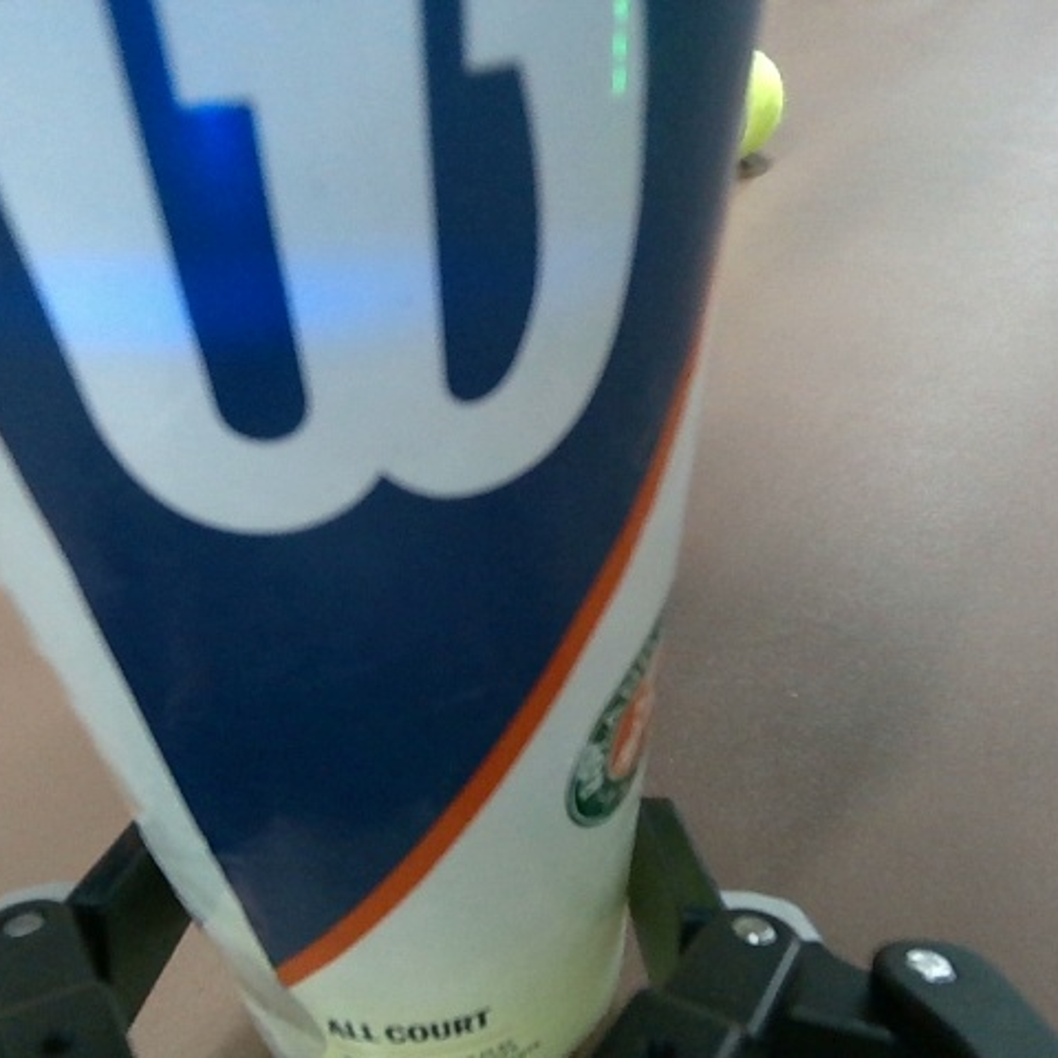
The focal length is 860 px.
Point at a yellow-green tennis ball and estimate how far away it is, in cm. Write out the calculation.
Position in the image: (768, 115)
Edges: (759, 148), (769, 61)
Size in the image = √((769 - 759)² + (148 - 61)²) = 88 px
Actual size ≈ 5.1 cm
Depth = focal length × actual size / size in the image = 860 × 5.1 / 88 = 49.8 cm
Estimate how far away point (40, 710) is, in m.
0.25
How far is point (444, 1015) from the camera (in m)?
0.12
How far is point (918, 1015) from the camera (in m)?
0.09
